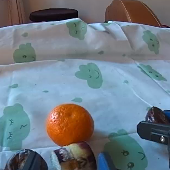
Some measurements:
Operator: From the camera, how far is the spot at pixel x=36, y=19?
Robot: 185.3 centimetres
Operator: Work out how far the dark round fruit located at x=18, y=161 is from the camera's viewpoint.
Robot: 11.8 centimetres
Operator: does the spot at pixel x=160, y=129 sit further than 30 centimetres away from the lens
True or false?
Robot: false
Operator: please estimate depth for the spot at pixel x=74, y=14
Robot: 189.0 centimetres
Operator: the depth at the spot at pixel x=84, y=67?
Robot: 29.6 centimetres
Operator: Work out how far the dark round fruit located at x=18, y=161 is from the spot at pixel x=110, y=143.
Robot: 9.5 centimetres
